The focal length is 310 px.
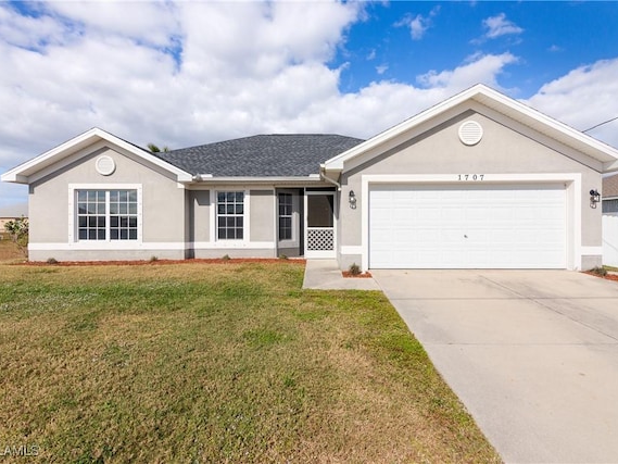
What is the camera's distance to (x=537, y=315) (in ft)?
17.3

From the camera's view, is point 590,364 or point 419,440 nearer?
point 419,440

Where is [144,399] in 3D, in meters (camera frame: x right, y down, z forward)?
(-1.50, 1.53, 2.87)

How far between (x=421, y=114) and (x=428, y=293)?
5058 millimetres

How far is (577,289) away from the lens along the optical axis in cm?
698

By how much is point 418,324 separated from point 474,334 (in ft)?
2.51

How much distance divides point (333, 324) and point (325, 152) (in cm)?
1057

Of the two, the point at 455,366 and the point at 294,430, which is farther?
the point at 455,366

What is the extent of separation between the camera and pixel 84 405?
9.16ft

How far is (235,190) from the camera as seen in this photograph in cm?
1191

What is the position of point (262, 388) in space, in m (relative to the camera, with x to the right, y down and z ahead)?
(-0.45, 1.51, 3.03)

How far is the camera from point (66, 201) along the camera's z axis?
11411 mm

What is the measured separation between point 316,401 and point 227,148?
14.0m

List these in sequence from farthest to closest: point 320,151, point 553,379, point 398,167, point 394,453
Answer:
point 320,151, point 398,167, point 553,379, point 394,453

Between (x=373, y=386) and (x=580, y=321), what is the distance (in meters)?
4.18

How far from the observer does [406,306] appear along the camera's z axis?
227 inches

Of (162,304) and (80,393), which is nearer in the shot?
(80,393)

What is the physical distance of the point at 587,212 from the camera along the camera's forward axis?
29.0 ft

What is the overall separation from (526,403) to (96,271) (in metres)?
10.9

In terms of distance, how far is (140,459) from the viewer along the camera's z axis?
2.19 metres

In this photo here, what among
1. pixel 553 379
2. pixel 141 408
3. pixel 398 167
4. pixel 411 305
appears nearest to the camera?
pixel 141 408

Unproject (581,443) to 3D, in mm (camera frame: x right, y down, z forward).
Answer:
(2059, 1599, 2350)

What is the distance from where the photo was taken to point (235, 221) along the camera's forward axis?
39.3 ft
